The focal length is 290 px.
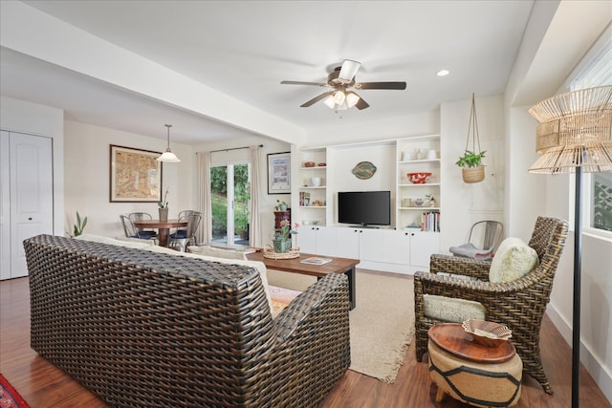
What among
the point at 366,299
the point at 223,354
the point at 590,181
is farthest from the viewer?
the point at 366,299

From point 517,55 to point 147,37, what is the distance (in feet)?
11.3

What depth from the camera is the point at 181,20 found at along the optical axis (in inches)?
92.1

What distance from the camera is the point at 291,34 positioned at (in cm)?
252

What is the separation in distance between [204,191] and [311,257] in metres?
4.51

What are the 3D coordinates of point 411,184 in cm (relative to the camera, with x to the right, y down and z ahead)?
(163, -30, 450)

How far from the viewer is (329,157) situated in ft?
17.4

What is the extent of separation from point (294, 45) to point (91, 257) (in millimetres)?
2333

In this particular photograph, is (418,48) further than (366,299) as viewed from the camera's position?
No

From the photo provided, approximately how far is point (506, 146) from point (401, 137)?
61.1 inches

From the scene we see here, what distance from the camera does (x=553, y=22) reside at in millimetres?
1703

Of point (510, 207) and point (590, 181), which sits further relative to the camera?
point (510, 207)

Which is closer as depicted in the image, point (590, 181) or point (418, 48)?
point (590, 181)

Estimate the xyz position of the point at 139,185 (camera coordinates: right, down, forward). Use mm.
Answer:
(-3547, -386, 6180)

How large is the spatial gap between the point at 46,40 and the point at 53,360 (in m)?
2.32

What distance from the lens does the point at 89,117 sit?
4.83m

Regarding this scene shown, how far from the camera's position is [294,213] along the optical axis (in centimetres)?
559

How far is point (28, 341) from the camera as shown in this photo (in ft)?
7.43

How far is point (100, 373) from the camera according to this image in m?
1.50

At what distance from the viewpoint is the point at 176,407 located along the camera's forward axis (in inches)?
46.6

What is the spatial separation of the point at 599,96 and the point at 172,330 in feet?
6.93

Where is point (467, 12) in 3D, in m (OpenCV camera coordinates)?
(1.24, -1.47, 2.23)

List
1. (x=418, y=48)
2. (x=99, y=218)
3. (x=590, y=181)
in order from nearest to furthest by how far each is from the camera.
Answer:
(x=590, y=181) < (x=418, y=48) < (x=99, y=218)
